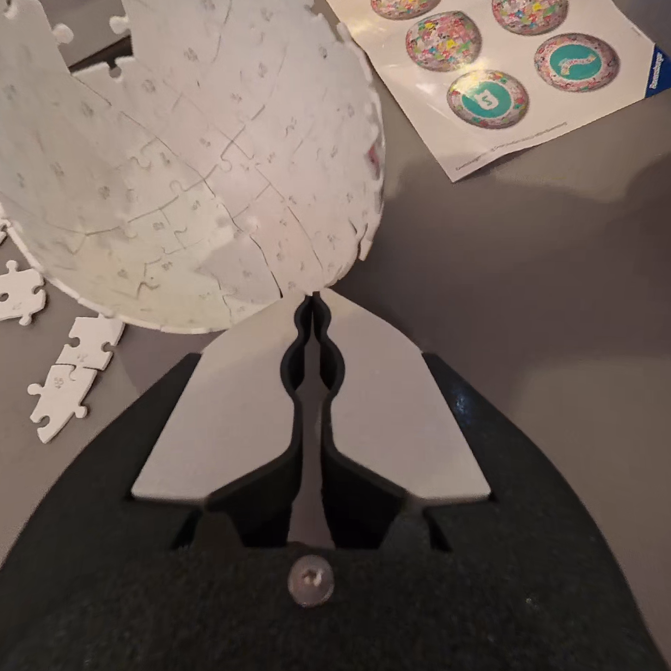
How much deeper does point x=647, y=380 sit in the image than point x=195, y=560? roughly 121 mm
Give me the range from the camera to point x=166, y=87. roughly 146 mm
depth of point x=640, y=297 roughly 182 mm
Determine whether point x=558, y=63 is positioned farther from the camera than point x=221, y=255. yes
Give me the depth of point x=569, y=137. roughly 207 mm
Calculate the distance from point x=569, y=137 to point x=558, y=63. roughly 54 mm
